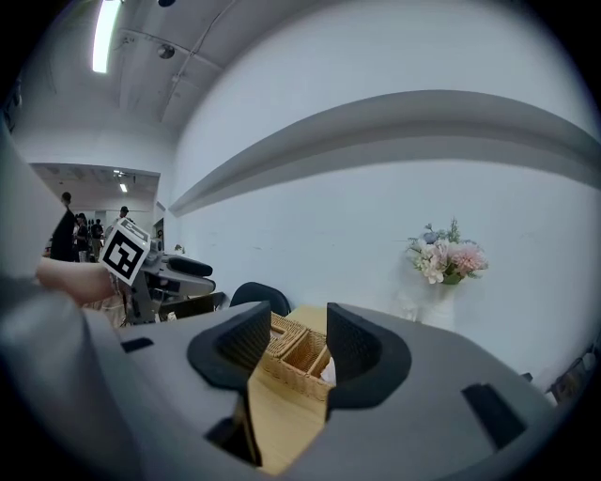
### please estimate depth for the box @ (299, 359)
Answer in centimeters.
29.5 centimeters

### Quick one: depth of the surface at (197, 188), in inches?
44.6 inches

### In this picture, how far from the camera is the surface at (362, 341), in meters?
0.066 meters

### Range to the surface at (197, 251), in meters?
1.388 meters

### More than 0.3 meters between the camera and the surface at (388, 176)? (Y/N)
Y

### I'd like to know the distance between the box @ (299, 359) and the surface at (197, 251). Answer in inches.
63.1 inches

